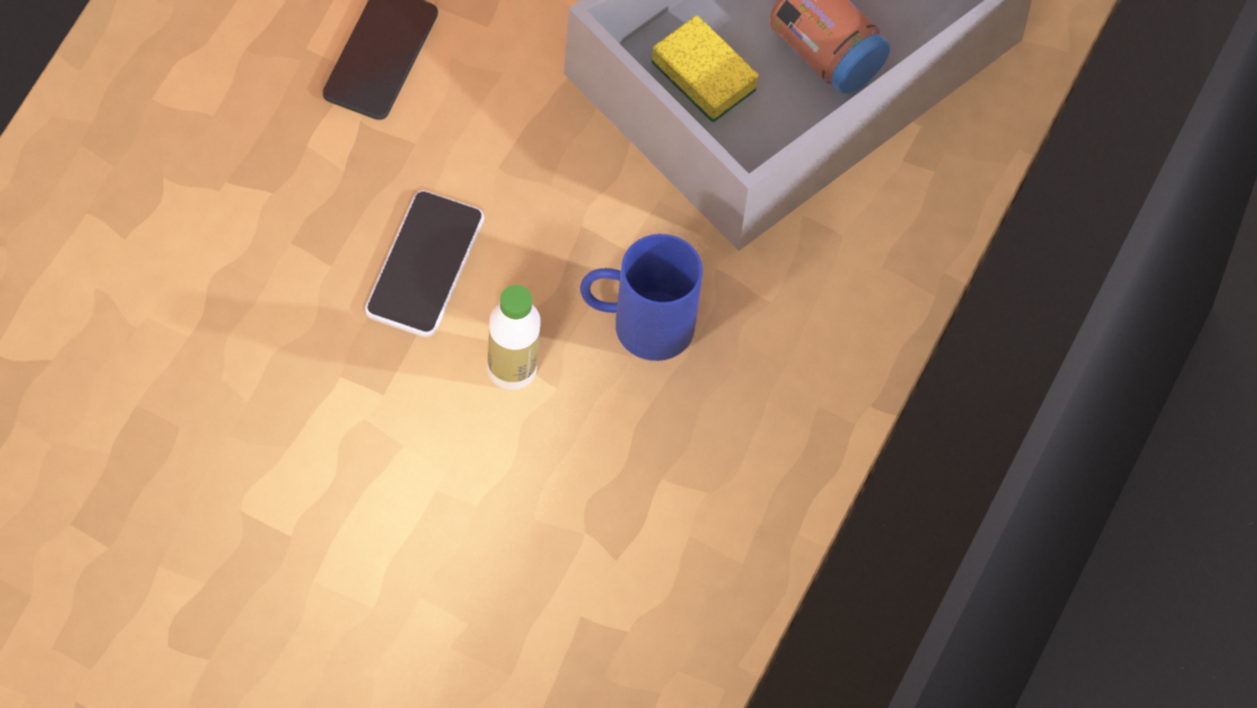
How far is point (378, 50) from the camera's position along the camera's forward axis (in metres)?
4.571

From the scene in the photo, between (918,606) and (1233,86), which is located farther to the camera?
(918,606)

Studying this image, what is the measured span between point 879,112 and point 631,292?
1.092ft

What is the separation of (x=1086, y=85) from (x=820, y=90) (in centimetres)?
115.4

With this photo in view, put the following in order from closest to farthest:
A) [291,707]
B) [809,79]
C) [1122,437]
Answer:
[291,707]
[809,79]
[1122,437]

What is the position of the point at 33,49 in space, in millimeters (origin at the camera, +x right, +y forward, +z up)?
(-720, 5619, 368)

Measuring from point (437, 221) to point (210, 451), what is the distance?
32.6 cm

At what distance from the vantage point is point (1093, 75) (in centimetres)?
568.1

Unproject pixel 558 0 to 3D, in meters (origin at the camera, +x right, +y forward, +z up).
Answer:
(-0.070, 4.620, 0.352)

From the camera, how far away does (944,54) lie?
14.759 ft

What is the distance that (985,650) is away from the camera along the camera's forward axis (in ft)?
14.640

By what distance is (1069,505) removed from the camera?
185.01 inches

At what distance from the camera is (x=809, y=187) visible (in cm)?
450.4

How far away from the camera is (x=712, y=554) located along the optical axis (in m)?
4.340

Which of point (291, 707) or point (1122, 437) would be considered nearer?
point (291, 707)

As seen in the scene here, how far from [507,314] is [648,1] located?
42.8 centimetres

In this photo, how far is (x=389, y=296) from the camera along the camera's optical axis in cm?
444.2

